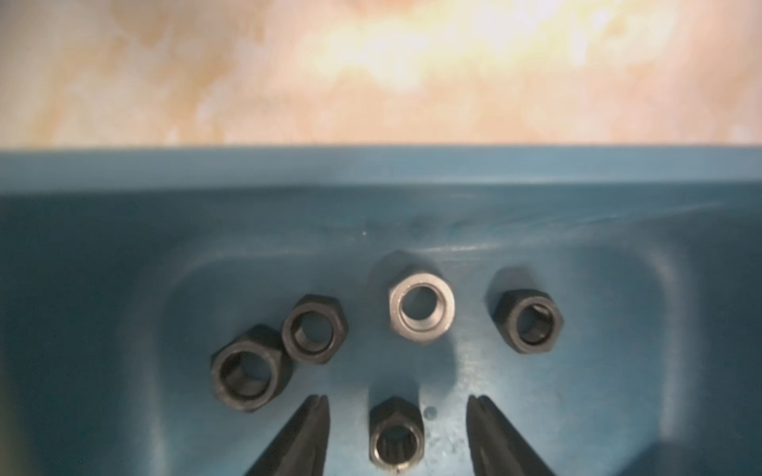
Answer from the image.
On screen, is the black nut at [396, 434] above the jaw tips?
no
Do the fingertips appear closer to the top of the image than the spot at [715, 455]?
yes
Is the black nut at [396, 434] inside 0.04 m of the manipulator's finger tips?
yes
